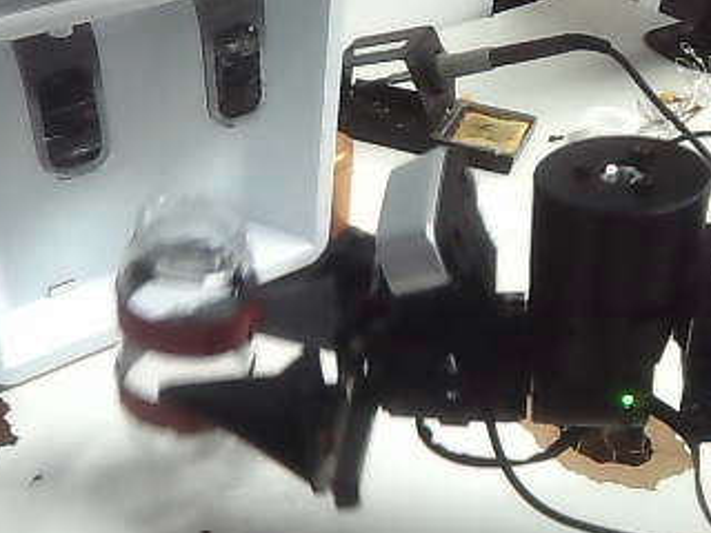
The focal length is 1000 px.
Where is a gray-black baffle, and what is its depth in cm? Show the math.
Pixel: (234, 61)
Endpoints: (203, 57), (261, 50)
Apparent size = √((261 - 203)² + (57 - 50)²) = 58 px
Actual size ≈ 3.3 cm
Depth = focal length · actual size / apparent size = 1000 · 3.3 / 58 = 56.9 cm
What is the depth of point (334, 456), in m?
0.397
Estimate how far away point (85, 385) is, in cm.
60.2
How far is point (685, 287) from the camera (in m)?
0.352
